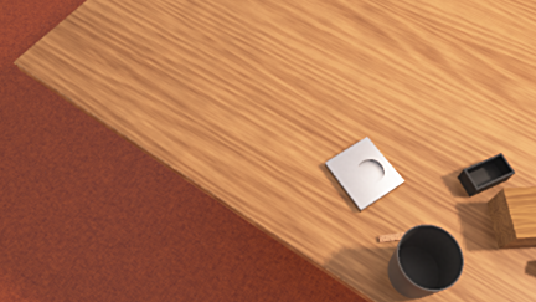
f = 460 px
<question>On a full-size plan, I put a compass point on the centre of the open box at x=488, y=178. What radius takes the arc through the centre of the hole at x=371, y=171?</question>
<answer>19cm</answer>
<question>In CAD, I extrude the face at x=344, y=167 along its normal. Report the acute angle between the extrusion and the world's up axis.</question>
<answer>0 deg</answer>
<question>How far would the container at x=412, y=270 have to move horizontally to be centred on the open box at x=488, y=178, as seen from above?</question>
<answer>21cm</answer>
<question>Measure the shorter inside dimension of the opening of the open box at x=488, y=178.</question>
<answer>3cm</answer>
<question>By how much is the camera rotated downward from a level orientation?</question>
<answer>64 deg</answer>
